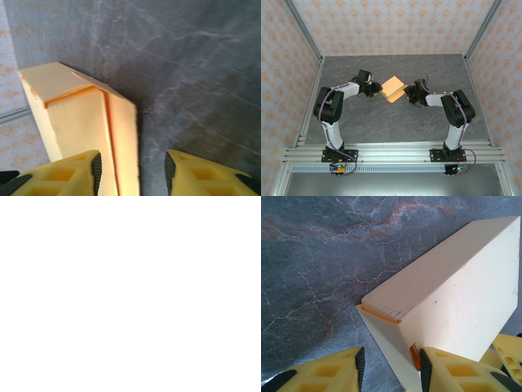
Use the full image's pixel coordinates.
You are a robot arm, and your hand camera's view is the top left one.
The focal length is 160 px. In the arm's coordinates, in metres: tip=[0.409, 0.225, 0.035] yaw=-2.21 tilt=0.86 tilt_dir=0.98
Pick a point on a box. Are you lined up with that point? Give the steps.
Box: at (81, 122)
Spot straight below the gripper: (152, 143)
Offset right in the picture ≈ -0.044 m
Offset up in the picture ≈ 0.005 m
Picture right, in the arm's axes = (cos(yaw), sin(yaw)) = (cos(-2.21), sin(-2.21)) = (-0.597, -0.803)
Picture up, in the arm's axes = (-sin(yaw), cos(yaw)) = (0.803, -0.597)
Move = offset right × picture right + offset up × picture up = -0.044 × (-0.597, -0.803) + 0.005 × (0.803, -0.597) = (0.030, 0.032) m
Goal = tip + move = (0.409, 0.225) + (0.030, 0.032) = (0.439, 0.257) m
Length of the move = √(0.030² + 0.032²) = 0.044 m
Lined up (within 0.02 m)? 0.044 ≥ 0.02, so no
